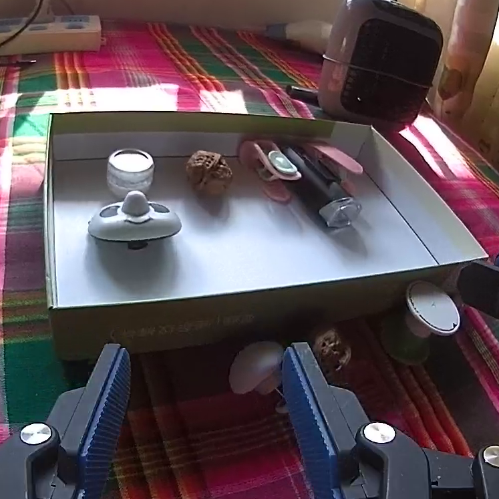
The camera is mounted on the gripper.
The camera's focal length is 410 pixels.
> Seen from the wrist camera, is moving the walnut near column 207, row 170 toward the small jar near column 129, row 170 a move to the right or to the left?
Left
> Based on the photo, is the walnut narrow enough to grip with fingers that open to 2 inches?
Yes
